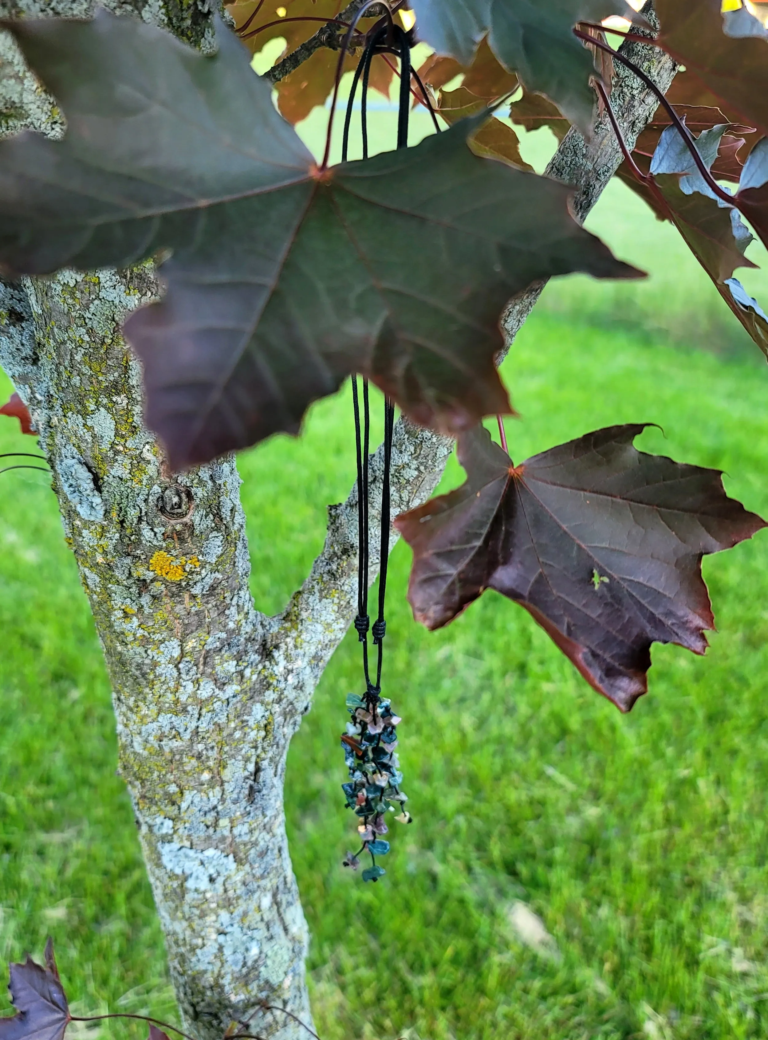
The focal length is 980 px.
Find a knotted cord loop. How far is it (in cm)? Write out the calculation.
Position in the image: (372, 706)
Opposite edges: (372, 875), (379, 32)
Apparent span = √((379 − 372)² + (875 − 32)²) = 843 px
Real span ≈ 35.0 cm
Depth = focal length × real span ÷ apparent span = 980 × 35.0 ÷ 843 = 40.7 cm
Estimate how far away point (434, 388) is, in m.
0.226
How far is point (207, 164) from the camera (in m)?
0.237
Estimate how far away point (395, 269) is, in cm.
23.5
